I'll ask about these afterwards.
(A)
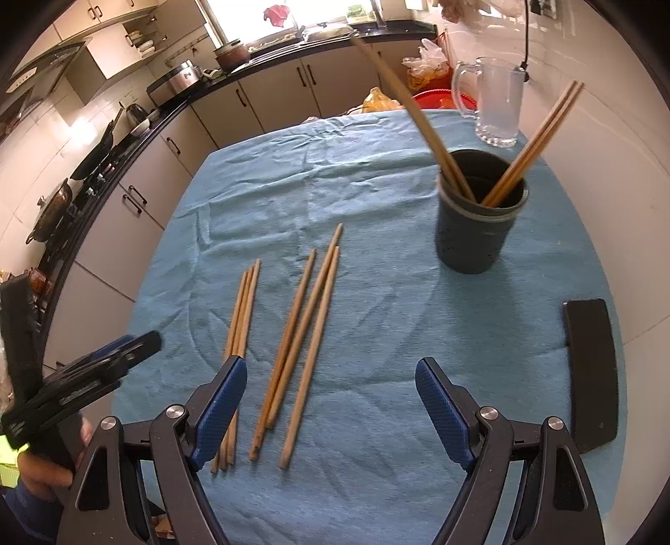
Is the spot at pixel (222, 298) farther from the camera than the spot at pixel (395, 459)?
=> Yep
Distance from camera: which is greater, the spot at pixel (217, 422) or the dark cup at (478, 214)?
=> dark cup at (478, 214)
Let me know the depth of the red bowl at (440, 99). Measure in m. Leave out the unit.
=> 0.630
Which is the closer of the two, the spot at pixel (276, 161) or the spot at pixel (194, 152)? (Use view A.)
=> spot at pixel (276, 161)
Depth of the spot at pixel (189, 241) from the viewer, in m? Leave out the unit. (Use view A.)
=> 0.373
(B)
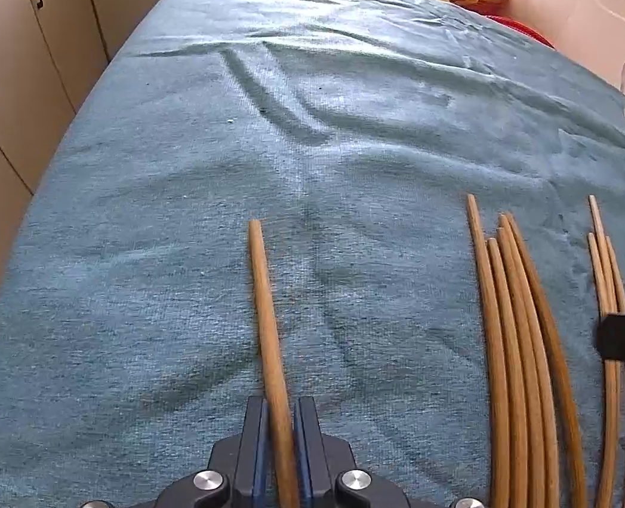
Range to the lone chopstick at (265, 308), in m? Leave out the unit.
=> 0.126
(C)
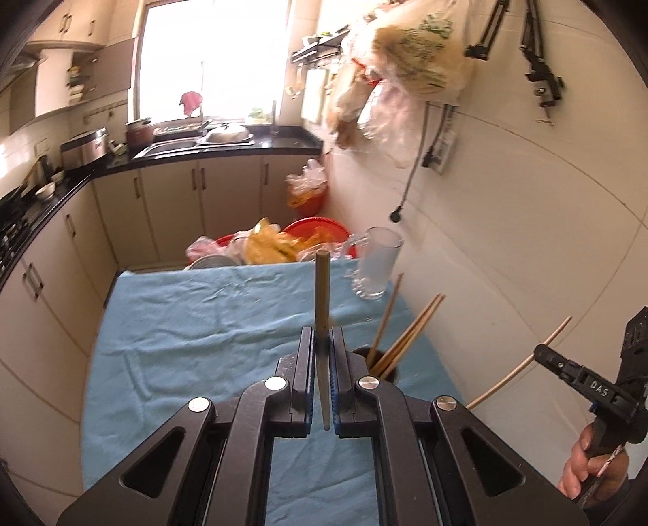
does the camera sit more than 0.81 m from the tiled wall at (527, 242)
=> Nope
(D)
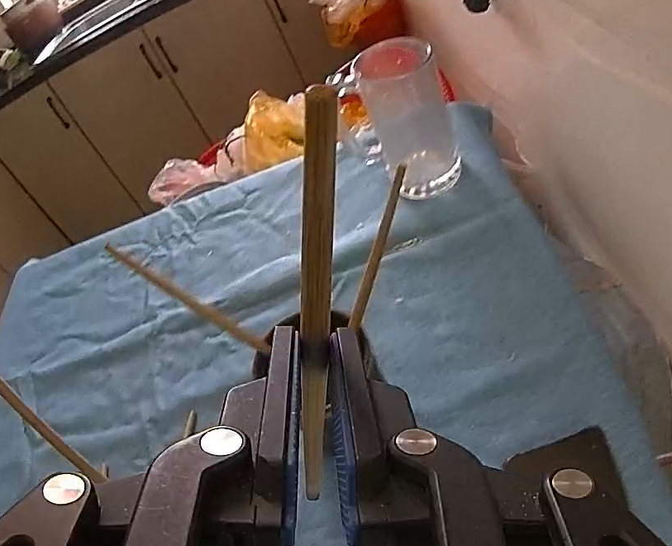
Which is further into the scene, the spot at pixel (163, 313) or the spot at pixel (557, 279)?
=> spot at pixel (163, 313)
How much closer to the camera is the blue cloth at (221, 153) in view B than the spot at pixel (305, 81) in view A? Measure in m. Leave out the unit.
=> 0.853
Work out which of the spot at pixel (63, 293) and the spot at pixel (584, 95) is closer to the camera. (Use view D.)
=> spot at pixel (584, 95)
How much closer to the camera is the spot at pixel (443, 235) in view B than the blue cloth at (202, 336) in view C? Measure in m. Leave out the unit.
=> 0.261
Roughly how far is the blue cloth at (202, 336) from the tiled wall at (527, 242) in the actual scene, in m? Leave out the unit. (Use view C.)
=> 0.638
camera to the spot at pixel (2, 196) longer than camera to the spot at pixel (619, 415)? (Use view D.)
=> Yep
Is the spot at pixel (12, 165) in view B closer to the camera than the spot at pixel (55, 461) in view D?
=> Nope
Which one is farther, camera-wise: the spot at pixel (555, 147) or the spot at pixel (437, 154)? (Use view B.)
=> spot at pixel (555, 147)
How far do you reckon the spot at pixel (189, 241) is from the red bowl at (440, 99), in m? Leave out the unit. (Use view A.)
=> 0.866
